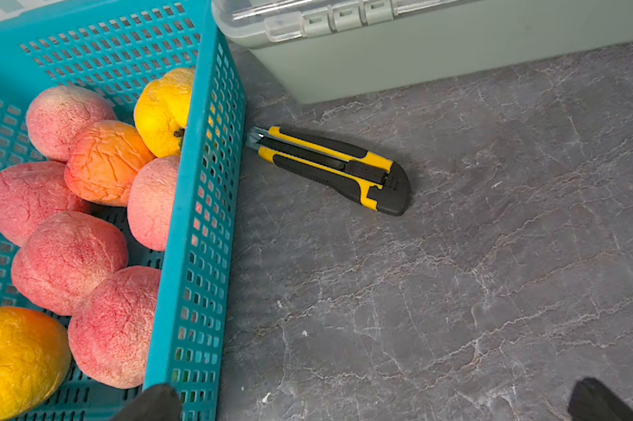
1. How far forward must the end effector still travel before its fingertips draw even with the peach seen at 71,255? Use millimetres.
177 mm or so.
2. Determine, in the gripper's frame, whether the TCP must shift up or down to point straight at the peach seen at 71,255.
It's down in the gripper's frame.
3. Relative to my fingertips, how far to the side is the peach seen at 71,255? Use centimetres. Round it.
That's 22 cm left.
